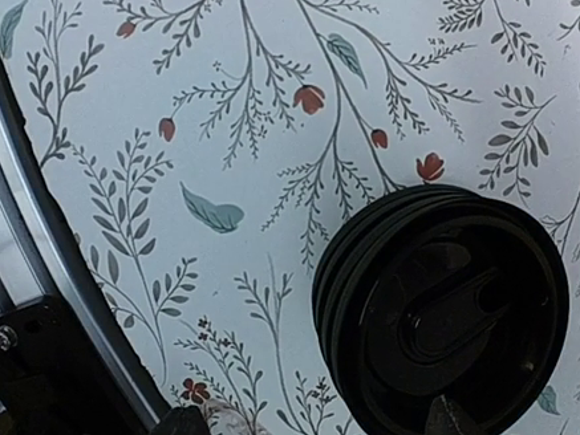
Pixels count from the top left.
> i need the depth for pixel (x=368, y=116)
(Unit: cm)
17.3 cm.
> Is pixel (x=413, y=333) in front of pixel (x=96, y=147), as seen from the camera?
Yes.
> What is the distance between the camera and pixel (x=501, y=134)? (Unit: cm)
Roughly 17.6 cm.
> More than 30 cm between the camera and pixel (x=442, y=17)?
No.
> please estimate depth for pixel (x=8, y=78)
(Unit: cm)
The depth is 16.4 cm.
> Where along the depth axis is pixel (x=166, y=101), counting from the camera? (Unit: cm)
Around 16.9 cm.
